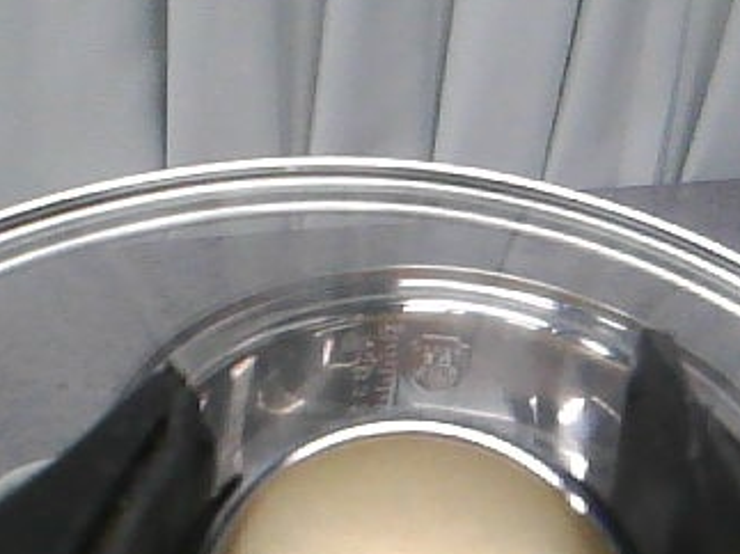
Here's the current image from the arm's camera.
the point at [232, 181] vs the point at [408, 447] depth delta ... 95 millimetres
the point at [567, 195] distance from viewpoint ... 200 millimetres
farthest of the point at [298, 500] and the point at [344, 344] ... the point at [344, 344]
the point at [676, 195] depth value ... 869 millimetres
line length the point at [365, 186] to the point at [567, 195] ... 36 millimetres
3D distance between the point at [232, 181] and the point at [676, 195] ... 720 millimetres
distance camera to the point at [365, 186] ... 202 millimetres
